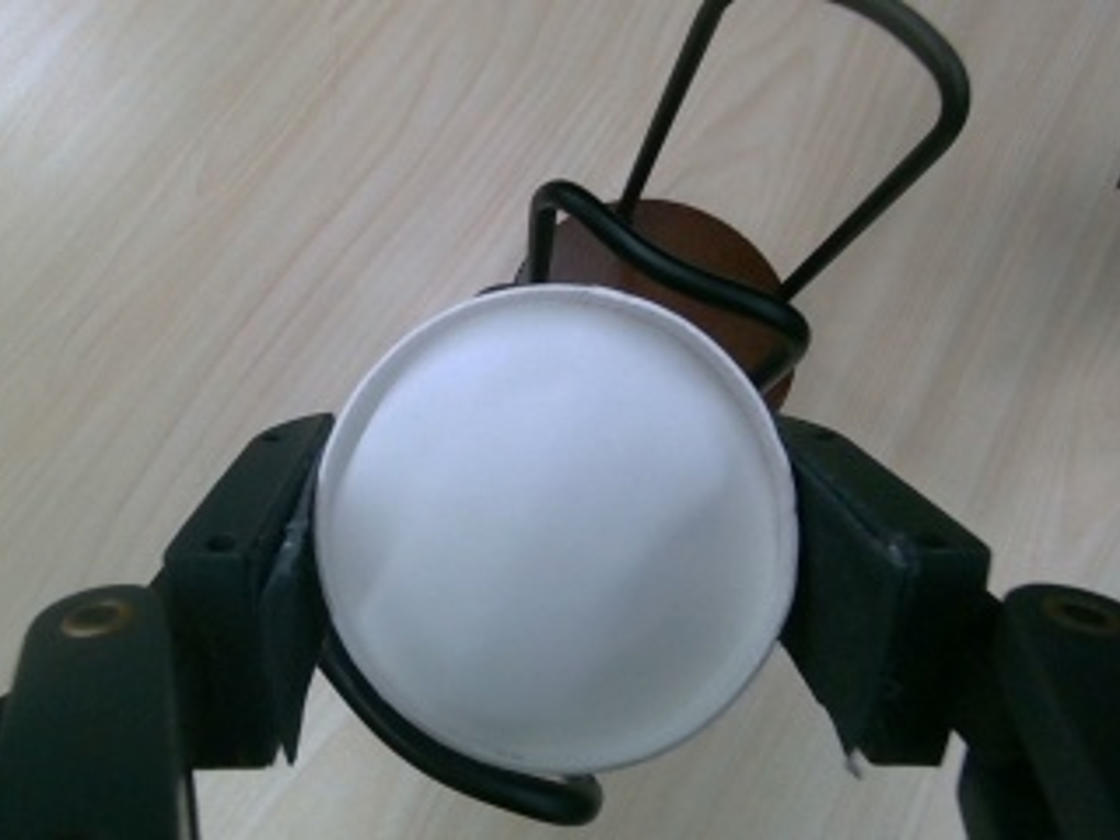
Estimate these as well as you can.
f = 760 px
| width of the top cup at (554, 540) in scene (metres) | 0.052 |
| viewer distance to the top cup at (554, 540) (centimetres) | 8.3 |
